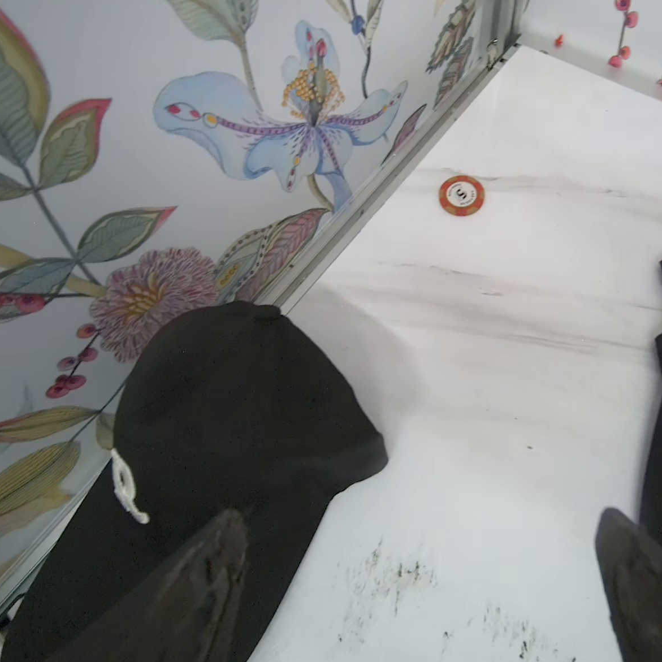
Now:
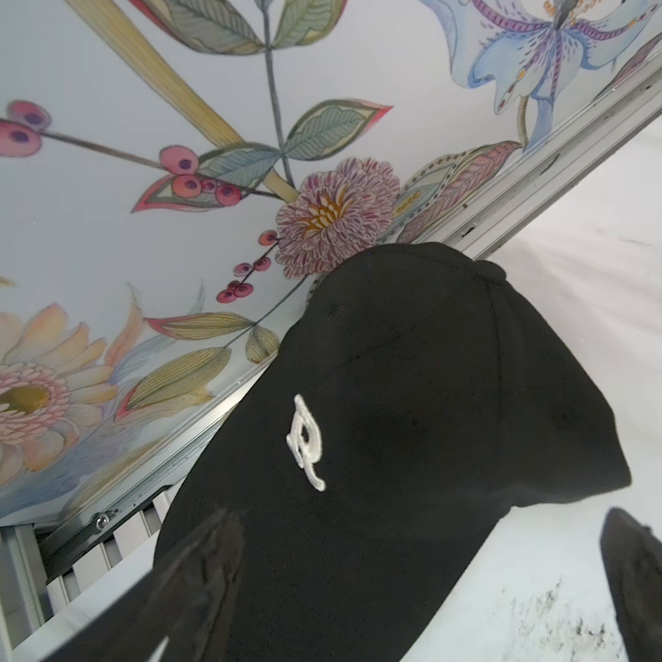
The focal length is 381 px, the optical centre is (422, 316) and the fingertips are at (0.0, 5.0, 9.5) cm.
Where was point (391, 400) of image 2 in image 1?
[179, 425]
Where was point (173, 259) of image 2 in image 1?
out of view
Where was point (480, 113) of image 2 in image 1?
[271, 194]
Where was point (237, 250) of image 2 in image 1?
[56, 347]
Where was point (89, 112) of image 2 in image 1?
out of view
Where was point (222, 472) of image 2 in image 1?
[69, 550]
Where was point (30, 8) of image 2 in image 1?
out of view
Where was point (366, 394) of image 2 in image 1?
[159, 427]
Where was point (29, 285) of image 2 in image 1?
out of view
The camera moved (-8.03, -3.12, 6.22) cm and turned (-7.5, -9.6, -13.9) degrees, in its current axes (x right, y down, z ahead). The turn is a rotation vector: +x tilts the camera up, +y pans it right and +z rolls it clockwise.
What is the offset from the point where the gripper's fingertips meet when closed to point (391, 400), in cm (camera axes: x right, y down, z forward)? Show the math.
Same point in image 1: (179, 425)
Lens distortion: small
Without the rotation = (179, 425) rotated by (7.5, 9.6, 13.9) degrees = (253, 319)
Parallax in x = 253 - 391 = -138 px
Pixels from centre = 253 - 422 = -169 px
Depth = (focal length × move right - pixels from centre × move ahead) / parallax = (381 × (-8.03) - (-169) × 6.22) / (-138) = (-3059.43 - (-1051.18)) / (-138) = -2008.25 / (-138) = 14.6 cm
Right of the camera ≈ -1.2 cm
Down from the camera ≈ 3.0 cm
Offset = (right, down, depth) - fingertips = (-1.2, 3.0, 14.6) - (0.0, 5.0, 9.5) = (-1.2, -2.0, 5.1) cm
Would the fingertips close on that exact spot? no
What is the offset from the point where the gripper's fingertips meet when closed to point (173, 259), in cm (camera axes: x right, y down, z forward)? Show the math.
Same point in image 1: out of view, so can't triangulate
Depth ≈ 18.9 cm
Right of the camera ≈ -12.4 cm
Down from the camera ≈ -2.6 cm
Offset = (right, down, depth) - fingertips = (-12.4, -2.6, 18.9) - (0.0, 5.0, 9.5) = (-12.4, -7.6, 9.4) cm
Would the fingertips close on that exact spot? no
